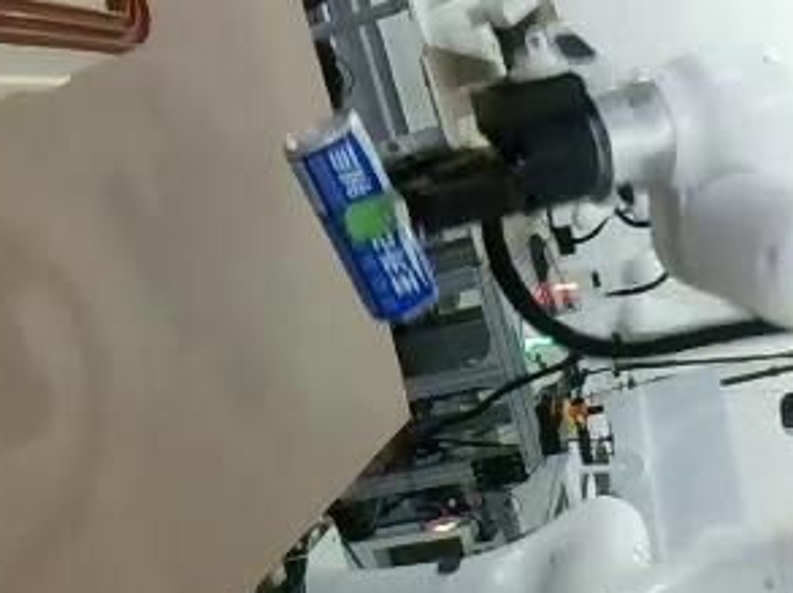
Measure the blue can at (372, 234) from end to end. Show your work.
Physical size: about 13.6 cm
Edges: (317, 127), (414, 315)
Size in pixels = sqrt((414 - 317)^2 + (315 - 127)^2) = 212 px
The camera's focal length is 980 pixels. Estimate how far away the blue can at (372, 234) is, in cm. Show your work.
Depth = focal length * physical size / size in pixels = 980 * 13.6 / 212 = 62.9 cm
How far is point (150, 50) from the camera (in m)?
0.77
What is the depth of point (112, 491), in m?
0.62
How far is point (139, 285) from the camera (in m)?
0.69
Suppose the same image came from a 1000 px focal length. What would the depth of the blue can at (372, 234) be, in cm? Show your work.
Depth = focal length * physical size / size in pixels = 1000 * 13.6 / 212 = 64.2 cm
